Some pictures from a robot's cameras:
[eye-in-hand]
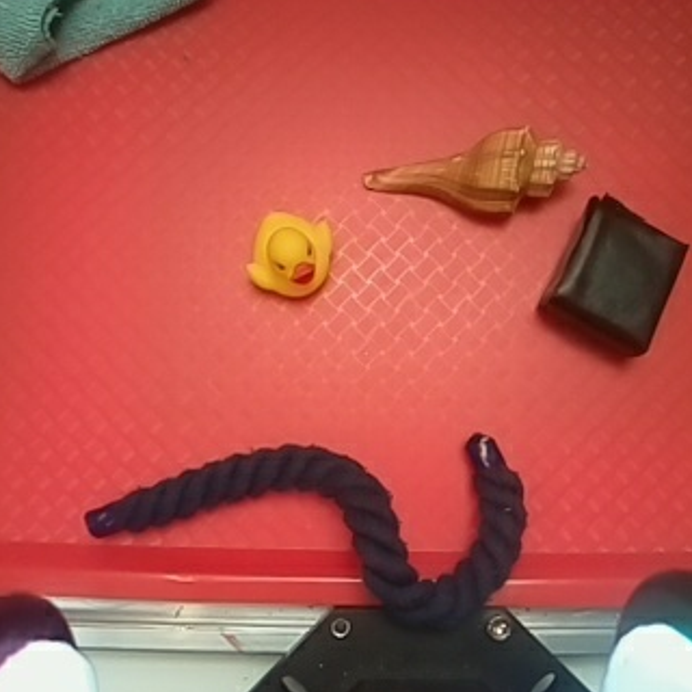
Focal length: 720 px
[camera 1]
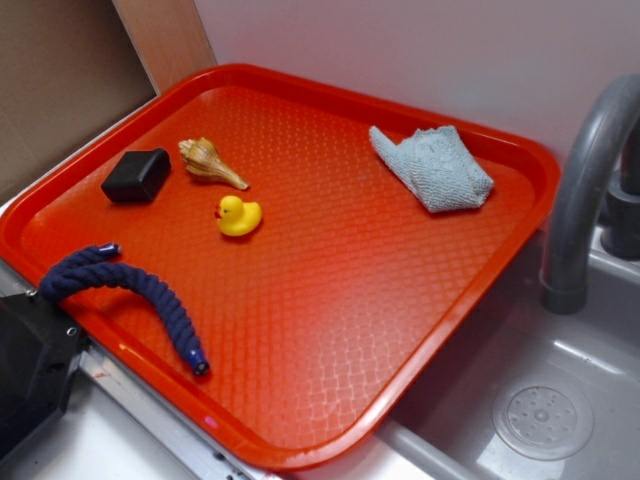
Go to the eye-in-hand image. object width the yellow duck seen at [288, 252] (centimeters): 3.0
